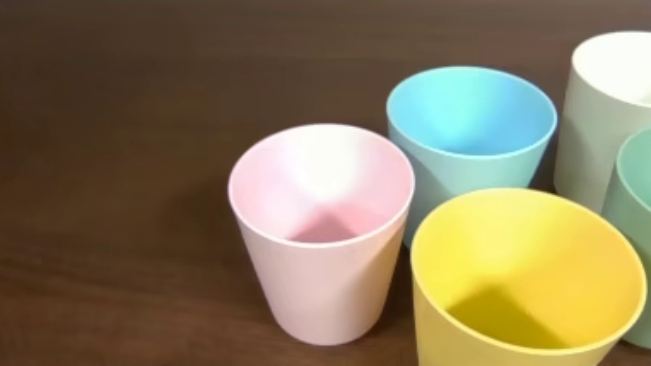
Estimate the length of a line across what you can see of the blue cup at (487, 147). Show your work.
Actual size ≈ 6.7 cm
Edges: (408, 158), (549, 139)
Size in pixels = sqrt((549 - 408)^2 + (158 - 139)^2) = 142 px
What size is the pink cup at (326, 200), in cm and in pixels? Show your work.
Actual size ≈ 9.7 cm
Edges: (300, 126), (370, 325)
Size in pixels = sqrt((370 - 300)^2 + (325 - 126)^2) = 211 px
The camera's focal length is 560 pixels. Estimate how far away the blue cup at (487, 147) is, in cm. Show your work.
Distance from the camera = focal length * actual size / size in pixels = 560 * 6.7 / 142 = 26.4 cm
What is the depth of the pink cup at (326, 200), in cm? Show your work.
Distance from the camera = focal length * actual size / size in pixels = 560 * 9.7 / 211 = 25.7 cm
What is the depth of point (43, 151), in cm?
40.1
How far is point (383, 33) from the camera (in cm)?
50.4
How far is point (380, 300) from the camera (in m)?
0.26
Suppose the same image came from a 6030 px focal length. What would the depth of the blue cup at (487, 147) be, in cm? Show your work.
Distance from the camera = focal length * actual size / size in pixels = 6030 * 6.7 / 142 = 284.5 cm
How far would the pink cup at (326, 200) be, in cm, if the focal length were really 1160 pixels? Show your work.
Distance from the camera = focal length * actual size / size in pixels = 1160 * 9.7 / 211 = 53.3 cm
